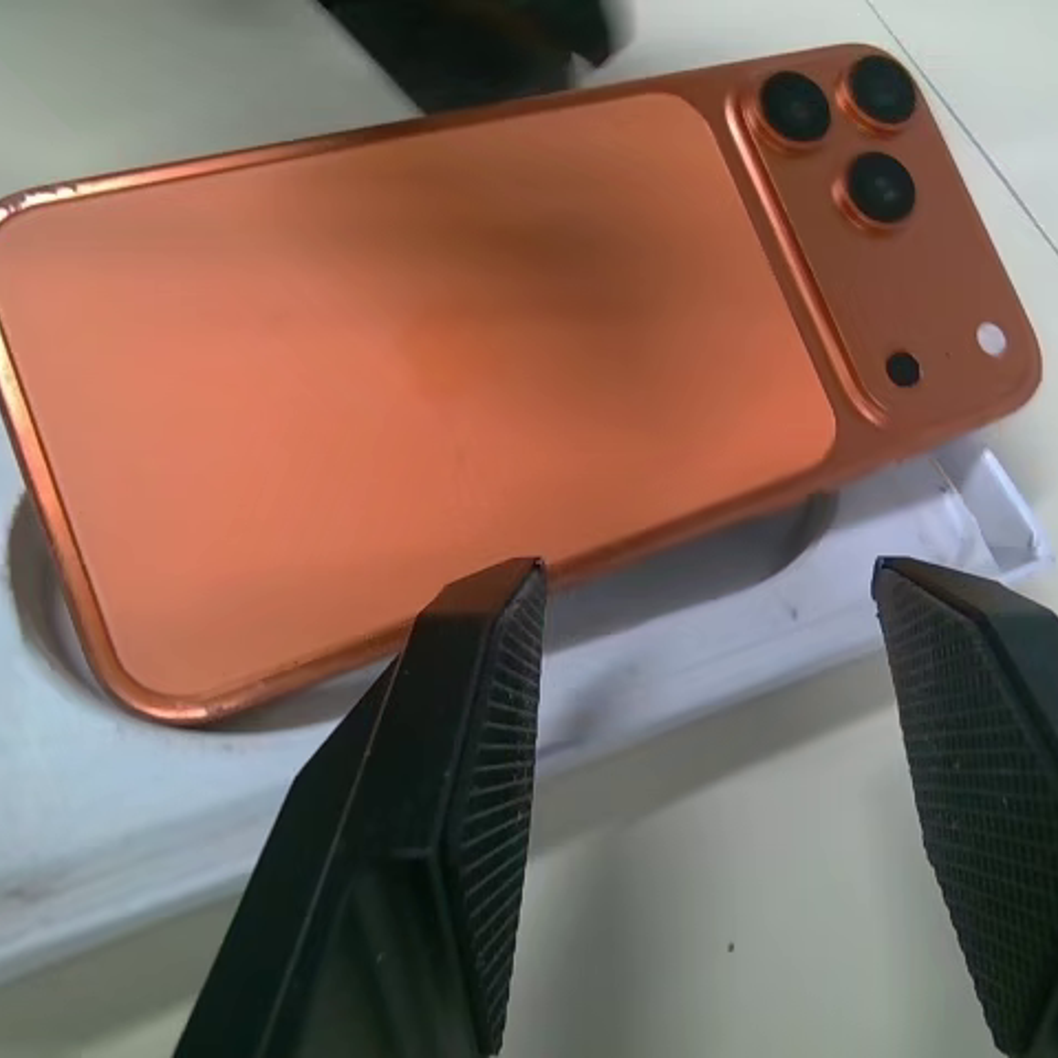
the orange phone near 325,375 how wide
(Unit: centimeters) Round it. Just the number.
8
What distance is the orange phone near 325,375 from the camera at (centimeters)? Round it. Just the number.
12
